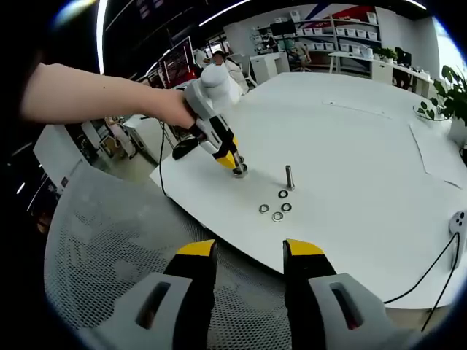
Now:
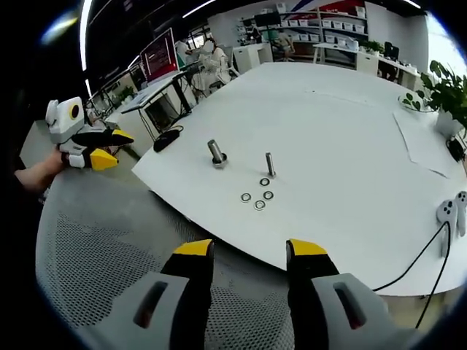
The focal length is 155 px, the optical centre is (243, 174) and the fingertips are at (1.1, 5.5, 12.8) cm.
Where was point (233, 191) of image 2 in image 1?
[252, 202]
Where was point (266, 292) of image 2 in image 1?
[278, 301]
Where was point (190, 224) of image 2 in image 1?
[206, 231]
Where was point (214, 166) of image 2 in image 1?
[234, 176]
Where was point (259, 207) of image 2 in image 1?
[277, 219]
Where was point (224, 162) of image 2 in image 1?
[244, 172]
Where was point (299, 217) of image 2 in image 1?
[315, 230]
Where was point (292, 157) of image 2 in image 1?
[310, 169]
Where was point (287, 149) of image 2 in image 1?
[304, 160]
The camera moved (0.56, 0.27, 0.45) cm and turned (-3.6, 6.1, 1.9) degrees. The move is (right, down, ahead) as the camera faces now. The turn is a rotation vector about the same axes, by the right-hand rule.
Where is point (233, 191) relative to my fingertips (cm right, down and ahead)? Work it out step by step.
In image 1: (252, 202)
Lens distortion: small
With the camera's turn undone = (252, 202) rotated by (3.6, -6.1, -1.9) degrees = (236, 192)
Parallax in x = 236 − 233 = 3 px, too small to triangulate
Estimated depth ≈ 30.3 cm
Right of the camera = (x − centre x) × depth / focal length = (233 − 243) × 30.3 / 155 = -2.0 cm
Down from the camera = (y − centre y) × depth / focal length = (191 − 174) × 30.3 / 155 = 3.3 cm
From the fingertips = (right, down, depth) − fingertips = (-2.0, 3.3, 30.3) − (1.1, 5.5, 12.8) = (-3.1, -2.2, 17.5) cm
Between the fingers? no
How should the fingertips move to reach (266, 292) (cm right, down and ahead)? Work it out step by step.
In image 1: (278, 301)
Lens distortion: too large to triangulate
Estimated depth ≈ 17.0 cm
Right of the camera ≈ 3.2 cm
Down from the camera ≈ 16.7 cm
From the fingertips = (right, down, depth) − fingertips = (3.2, 16.7, 17.0) − (1.1, 5.5, 12.8) = (2.1, 11.2, 4.2) cm
Between the fingers? no
